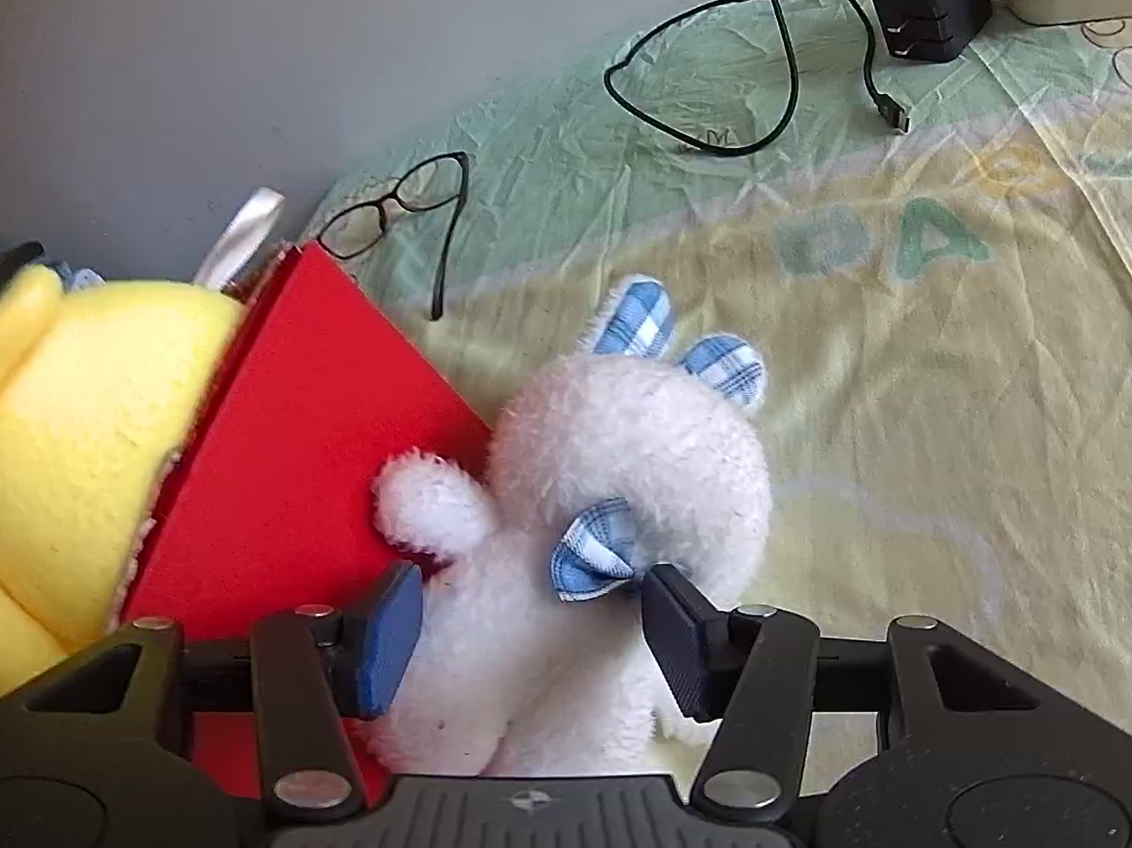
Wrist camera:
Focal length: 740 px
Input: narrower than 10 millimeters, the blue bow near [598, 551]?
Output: no
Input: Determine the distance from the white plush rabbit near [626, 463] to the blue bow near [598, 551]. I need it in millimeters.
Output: 20 millimeters
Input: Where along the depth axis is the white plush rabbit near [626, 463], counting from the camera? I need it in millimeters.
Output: 160 millimeters
